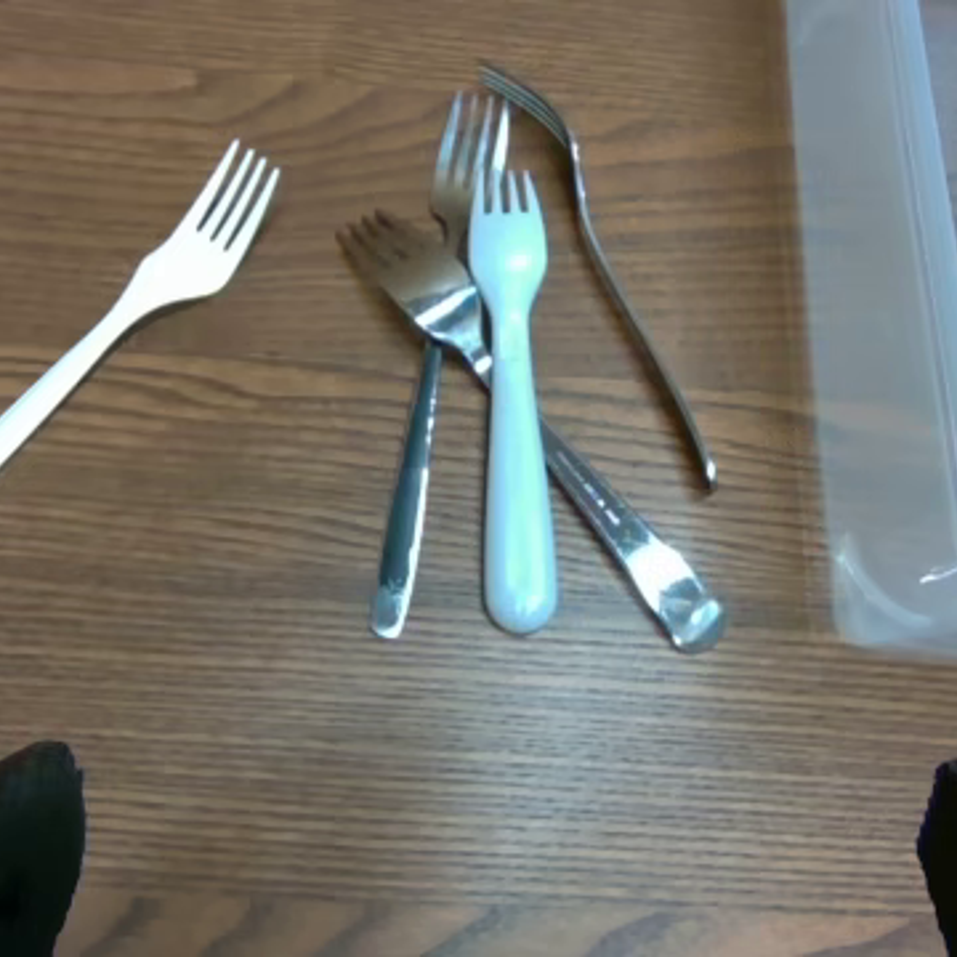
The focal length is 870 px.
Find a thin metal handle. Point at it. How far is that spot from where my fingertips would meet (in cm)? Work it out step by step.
Where the fingertips would meet: pixel (498, 786), depth ≈ 9.5 cm
Thin metal handle: pixel (402, 546), depth ≈ 26.8 cm
Ahead = object depth − fingertip depth = 26.8 − 9.5 = 17.3 cm
Right of the fingertips ≈ -3.1 cm
Down from the fingertips ≈ -1.3 cm
Total distance = √(ahead² + right² + down²) = √(17.3² + (-3.1)² + (-1.3)²) = 17.6 cm
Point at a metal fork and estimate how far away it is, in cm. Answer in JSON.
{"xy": [495, 78], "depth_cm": 33.6}
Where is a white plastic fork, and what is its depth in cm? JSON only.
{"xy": [509, 235], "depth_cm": 28.5}
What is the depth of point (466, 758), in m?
0.25
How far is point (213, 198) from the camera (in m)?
0.30
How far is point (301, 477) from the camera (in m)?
0.28
